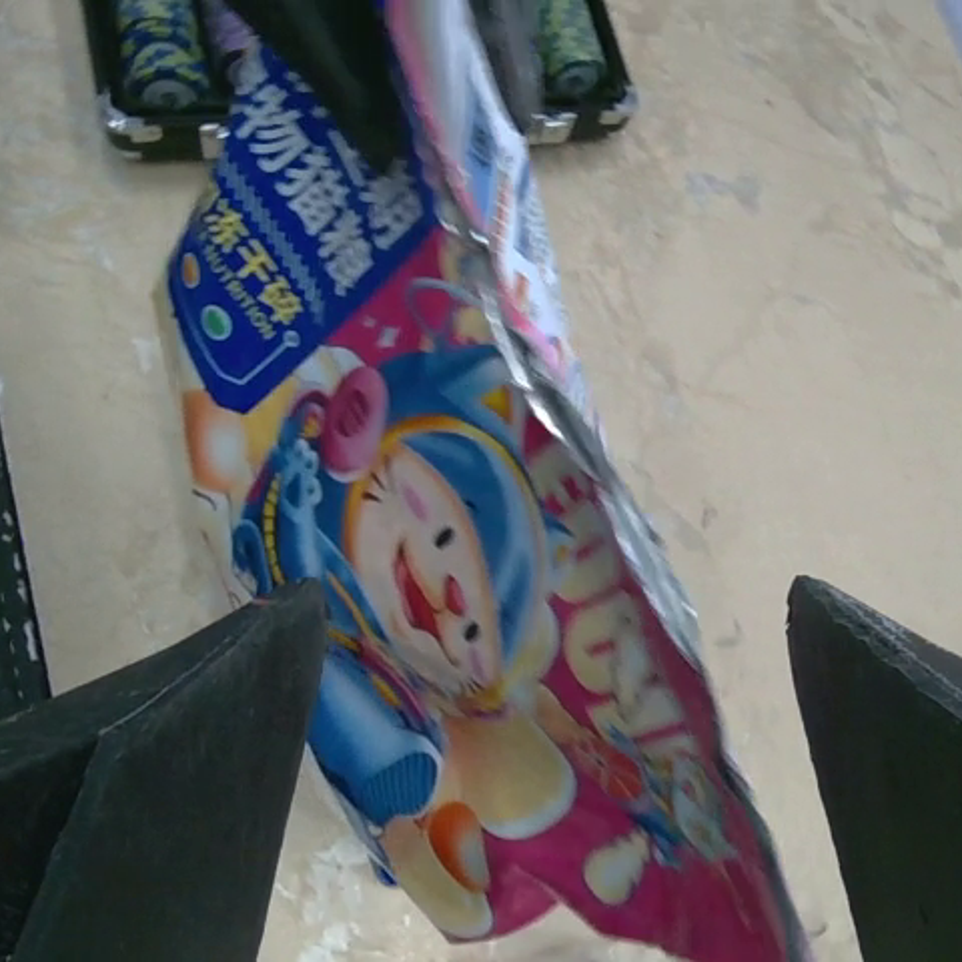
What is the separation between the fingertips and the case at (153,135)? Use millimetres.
412 mm away.

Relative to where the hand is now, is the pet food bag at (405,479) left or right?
The answer is left.

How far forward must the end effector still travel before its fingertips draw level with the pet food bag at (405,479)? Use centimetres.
Still 8.5 cm.

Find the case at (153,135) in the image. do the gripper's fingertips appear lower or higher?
The gripper's fingertips are lower in the image.

